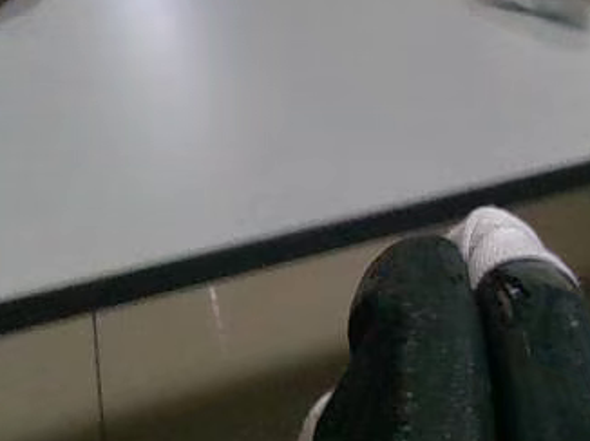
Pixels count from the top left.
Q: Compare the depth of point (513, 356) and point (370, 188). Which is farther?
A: point (370, 188)
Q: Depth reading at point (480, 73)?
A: 358 mm
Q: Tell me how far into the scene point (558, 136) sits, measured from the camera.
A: 309 mm
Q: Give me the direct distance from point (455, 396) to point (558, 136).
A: 272 mm
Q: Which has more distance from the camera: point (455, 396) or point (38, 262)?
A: point (38, 262)
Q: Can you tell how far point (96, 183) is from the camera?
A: 302 mm
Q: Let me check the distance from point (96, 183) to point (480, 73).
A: 186 mm
